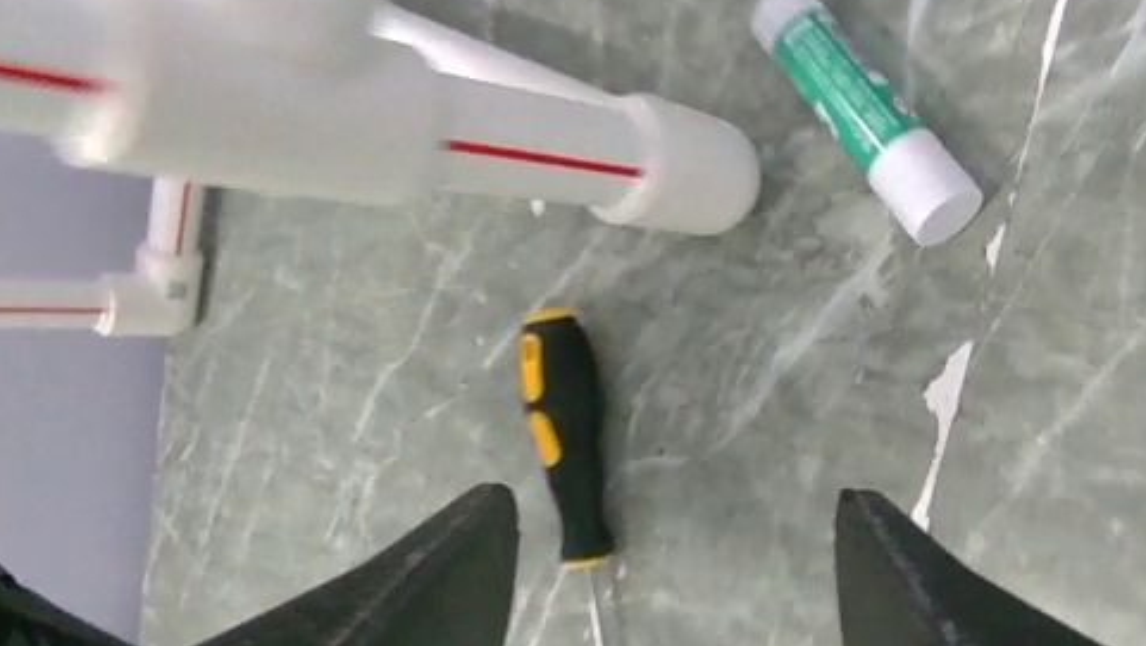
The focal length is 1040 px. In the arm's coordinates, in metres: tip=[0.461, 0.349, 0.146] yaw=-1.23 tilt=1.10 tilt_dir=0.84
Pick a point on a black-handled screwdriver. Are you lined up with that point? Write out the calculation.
Black-handled screwdriver: pixel (561, 365)
Where the gripper would land, going straight down: (1073, 469)
Offset right in the image ≈ -0.162 m
Offset up in the image ≈ 0.028 m
Image right, in the arm's axes = (cos(yaw), sin(yaw)) = (cos(-1.23), sin(-1.23)) = (0.334, -0.942)
Image up, in the arm's axes = (-sin(yaw), cos(yaw)) = (0.942, 0.334)
Move = offset right × image right + offset up × image up = -0.162 × (0.334, -0.942) + 0.028 × (0.942, 0.334) = (-0.028, 0.162) m
Target = tip + move = (0.461, 0.349) + (-0.028, 0.162) = (0.433, 0.511) m
Length of the move = √((-0.028)² + 0.162²) = 0.164 m
Lined up (within 0.02 m)? 0.164 ≥ 0.02, so no
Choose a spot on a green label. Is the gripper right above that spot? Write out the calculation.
Green label: pixel (856, 103)
Where the gripper would land, going straight down: (1073, 469)
Offset right in the image ≈ -0.044 m
Offset up in the image ≈ 0.090 m
Image right, in the arm's axes = (cos(yaw), sin(yaw)) = (cos(-1.23), sin(-1.23)) = (0.334, -0.942)
Image up, in the arm's axes = (-sin(yaw), cos(yaw)) = (0.942, 0.334)
Move = offset right × image right + offset up × image up = -0.044 × (0.334, -0.942) + 0.090 × (0.942, 0.334) = (0.070, 0.072) m
Target = tip + move = (0.461, 0.349) + (0.070, 0.072) = (0.531, 0.421) m
Length of the move = √(0.070² + 0.072²) = 0.100 m
Lined up (within 0.02 m)? 0.100 ≥ 0.02, so no
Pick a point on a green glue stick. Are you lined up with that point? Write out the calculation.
Green glue stick: pixel (918, 179)
Where the gripper would land, going straight down: (1073, 469)
Offset right in the image ≈ -0.029 m
Offset up in the image ≈ 0.069 m
Image right, in the arm's axes = (cos(yaw), sin(yaw)) = (cos(-1.23), sin(-1.23)) = (0.334, -0.942)
Image up, in the arm's axes = (-sin(yaw), cos(yaw)) = (0.942, 0.334)
Move = offset right × image right + offset up × image up = -0.029 × (0.334, -0.942) + 0.069 × (0.942, 0.334) = (0.055, 0.050) m
Target = tip + move = (0.461, 0.349) + (0.055, 0.050) = (0.516, 0.399) m
Length of the move = √(0.055² + 0.050²) = 0.074 m
Lined up (within 0.02 m)? 0.074 ≥ 0.02, so no
